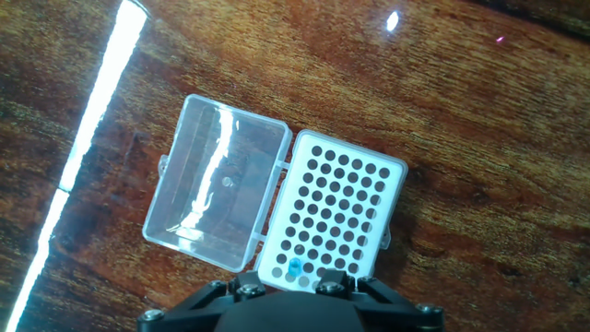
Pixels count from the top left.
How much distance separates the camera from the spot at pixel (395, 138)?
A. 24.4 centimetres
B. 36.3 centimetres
B. 36.3 centimetres
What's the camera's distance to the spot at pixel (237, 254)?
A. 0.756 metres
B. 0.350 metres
B. 0.350 metres
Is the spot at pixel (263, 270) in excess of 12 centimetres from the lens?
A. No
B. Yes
B. Yes
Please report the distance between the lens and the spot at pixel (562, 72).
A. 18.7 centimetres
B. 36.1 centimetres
B. 36.1 centimetres
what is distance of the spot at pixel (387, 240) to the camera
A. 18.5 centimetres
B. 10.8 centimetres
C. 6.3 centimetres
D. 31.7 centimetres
D. 31.7 centimetres
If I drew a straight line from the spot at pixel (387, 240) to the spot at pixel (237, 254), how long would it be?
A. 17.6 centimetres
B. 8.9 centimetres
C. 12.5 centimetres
C. 12.5 centimetres
